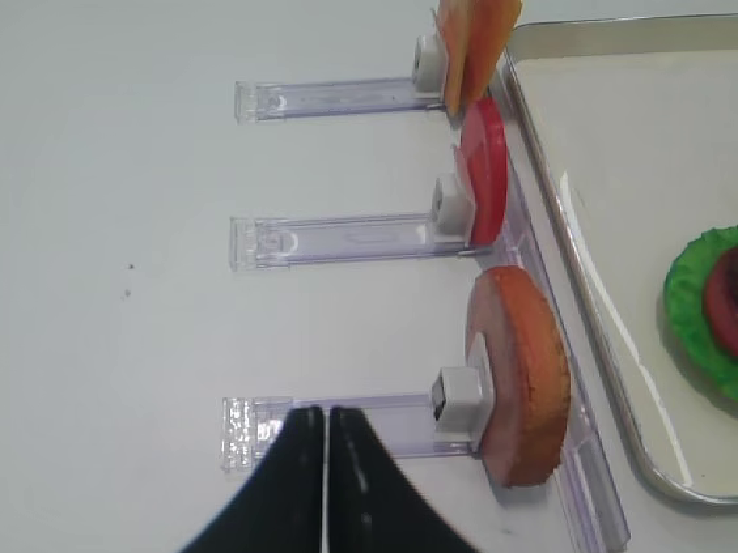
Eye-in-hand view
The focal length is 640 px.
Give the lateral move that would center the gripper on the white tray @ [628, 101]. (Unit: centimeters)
Right: 22.6 centimeters.

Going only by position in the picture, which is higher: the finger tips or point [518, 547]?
The finger tips.

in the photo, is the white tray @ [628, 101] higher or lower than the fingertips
Higher.

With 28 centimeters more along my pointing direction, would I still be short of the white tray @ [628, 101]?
Yes.

